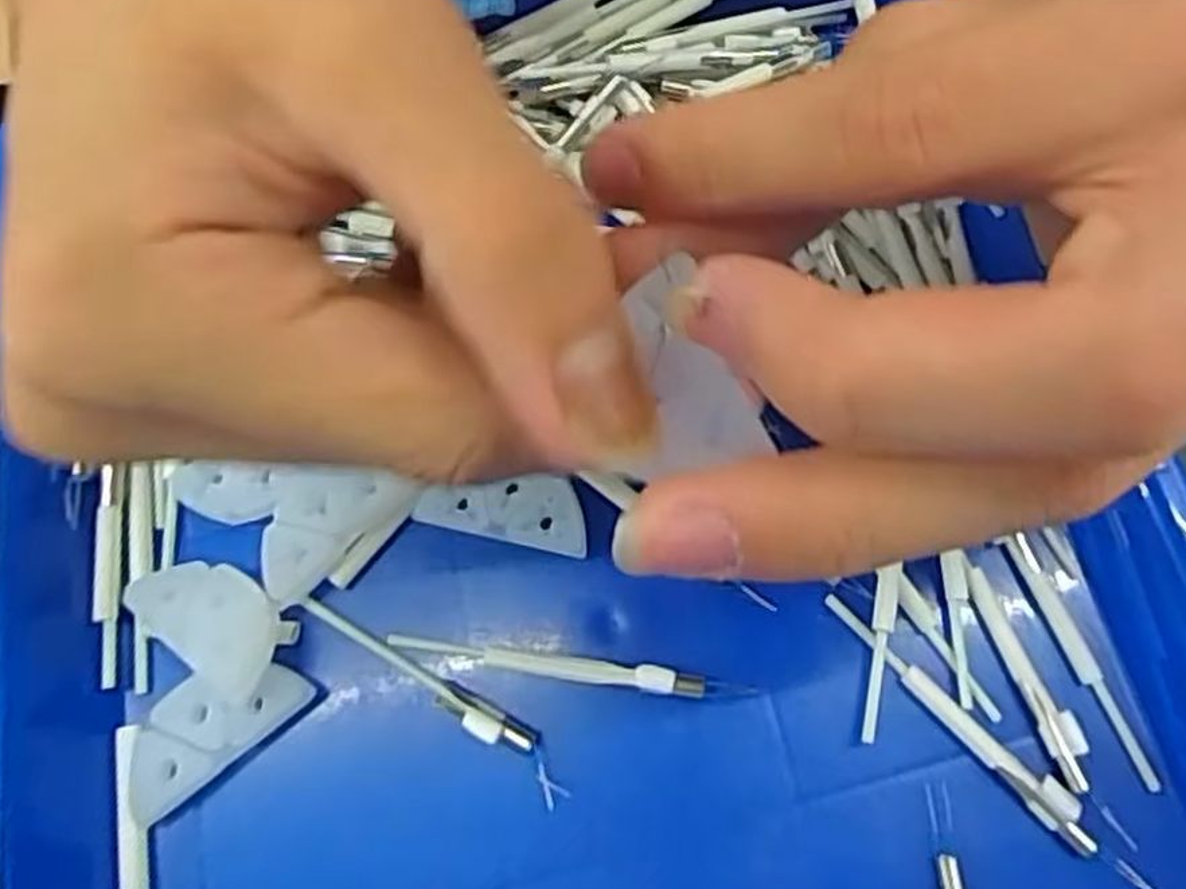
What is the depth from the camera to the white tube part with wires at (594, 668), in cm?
21.0
